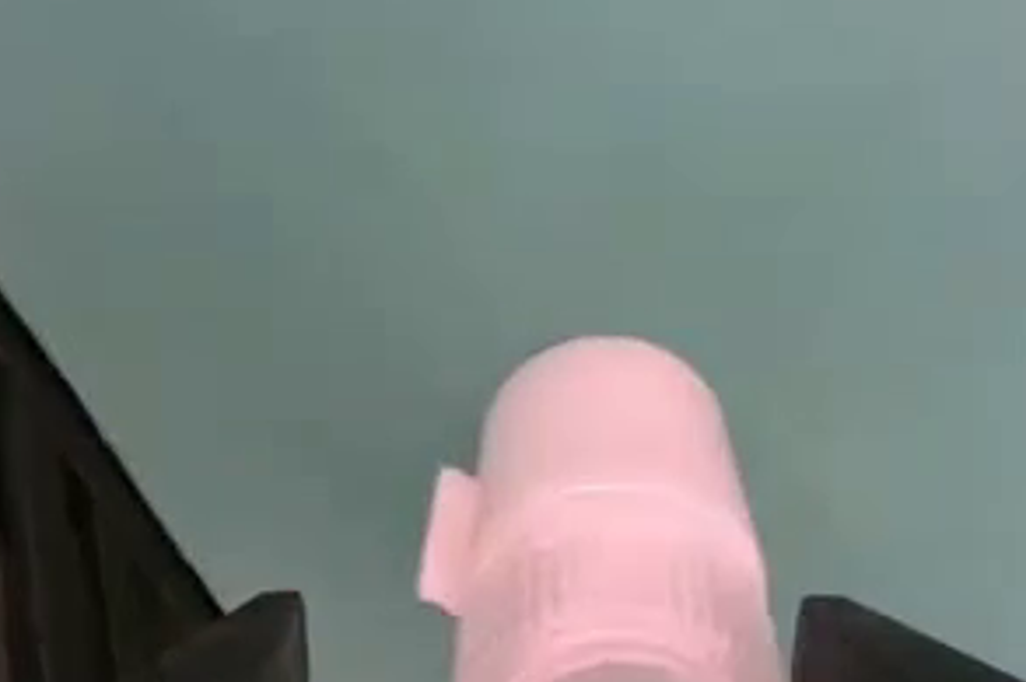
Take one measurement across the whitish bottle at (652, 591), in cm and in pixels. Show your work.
True size ≈ 3.1 cm
Edges: (457, 633), (766, 568)
Apparent size = √((766 - 457)² + (633 - 568)²) = 316 px
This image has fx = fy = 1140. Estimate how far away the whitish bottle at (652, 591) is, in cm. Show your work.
Depth = focal length × true size / apparent size = 1140 × 3.1 / 316 = 11.2 cm
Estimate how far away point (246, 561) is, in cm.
18.2
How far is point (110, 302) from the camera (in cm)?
16.2
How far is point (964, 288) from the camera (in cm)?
15.6
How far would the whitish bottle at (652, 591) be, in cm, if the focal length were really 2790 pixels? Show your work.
Depth = focal length × true size / apparent size = 2790 × 3.1 / 316 = 27.4 cm
